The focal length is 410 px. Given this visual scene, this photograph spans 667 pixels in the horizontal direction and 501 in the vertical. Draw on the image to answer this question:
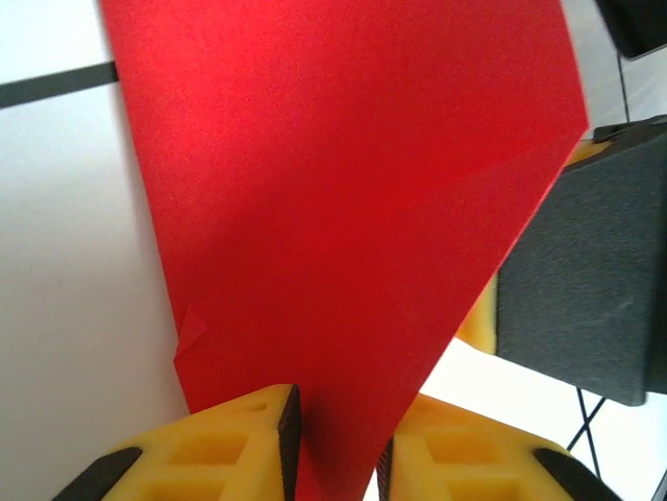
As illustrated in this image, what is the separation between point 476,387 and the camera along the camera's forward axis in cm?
15.3

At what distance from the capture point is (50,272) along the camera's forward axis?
79mm

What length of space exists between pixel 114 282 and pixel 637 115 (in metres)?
0.267

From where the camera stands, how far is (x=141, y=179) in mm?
88

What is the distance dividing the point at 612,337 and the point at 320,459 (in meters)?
0.067

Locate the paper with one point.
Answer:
(344, 209)

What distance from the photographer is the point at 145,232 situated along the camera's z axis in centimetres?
8.8

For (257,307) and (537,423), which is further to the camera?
(537,423)

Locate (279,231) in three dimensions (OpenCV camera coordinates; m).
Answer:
(-0.012, -0.005, 0.099)

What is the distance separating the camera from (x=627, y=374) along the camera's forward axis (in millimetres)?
89

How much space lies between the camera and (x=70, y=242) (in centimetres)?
8.1

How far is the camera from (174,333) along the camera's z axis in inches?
3.65

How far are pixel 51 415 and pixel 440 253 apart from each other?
0.080 metres

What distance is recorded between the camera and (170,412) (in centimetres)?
9.3

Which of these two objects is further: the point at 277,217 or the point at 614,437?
the point at 614,437

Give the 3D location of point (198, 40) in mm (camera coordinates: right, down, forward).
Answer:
(-30, -47, 91)

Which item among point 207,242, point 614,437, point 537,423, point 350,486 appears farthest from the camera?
point 614,437
